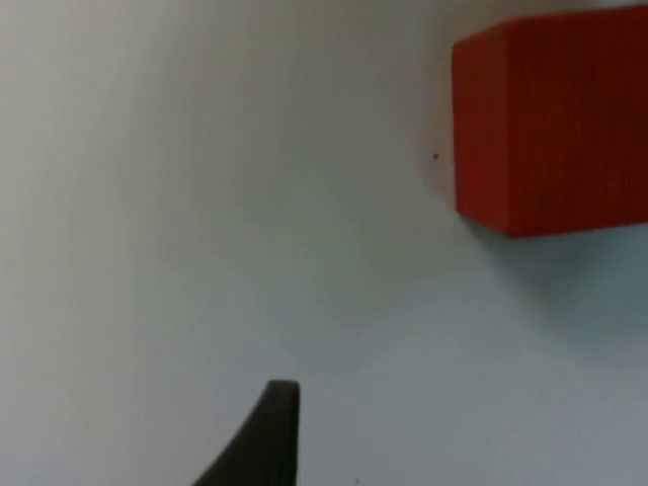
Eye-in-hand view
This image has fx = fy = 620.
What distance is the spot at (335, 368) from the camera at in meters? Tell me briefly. Looks like 0.209 metres.
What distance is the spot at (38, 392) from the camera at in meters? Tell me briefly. Looks like 0.204 metres.
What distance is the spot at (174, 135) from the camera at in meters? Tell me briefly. Looks like 0.190 metres.
